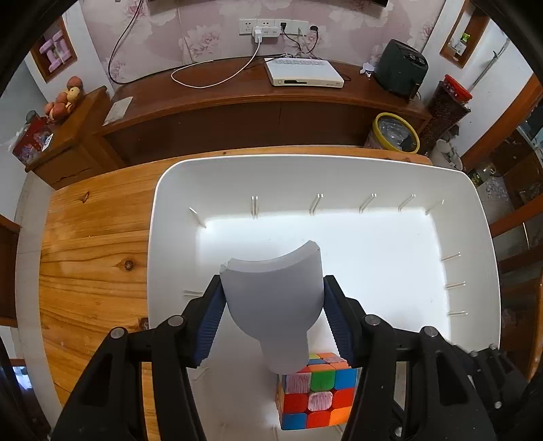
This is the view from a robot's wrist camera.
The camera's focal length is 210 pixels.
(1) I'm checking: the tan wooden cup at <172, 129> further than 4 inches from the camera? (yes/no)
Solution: not visible
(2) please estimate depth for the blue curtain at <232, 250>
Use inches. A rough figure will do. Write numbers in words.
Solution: not found
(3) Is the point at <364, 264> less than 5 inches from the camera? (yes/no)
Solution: no
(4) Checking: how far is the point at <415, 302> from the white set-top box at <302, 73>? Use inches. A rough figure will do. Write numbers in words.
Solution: thirty-five inches
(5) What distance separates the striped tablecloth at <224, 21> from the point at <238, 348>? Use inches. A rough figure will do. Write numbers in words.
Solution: not in frame
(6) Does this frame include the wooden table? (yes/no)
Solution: yes
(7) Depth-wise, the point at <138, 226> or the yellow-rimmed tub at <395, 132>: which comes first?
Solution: the point at <138, 226>
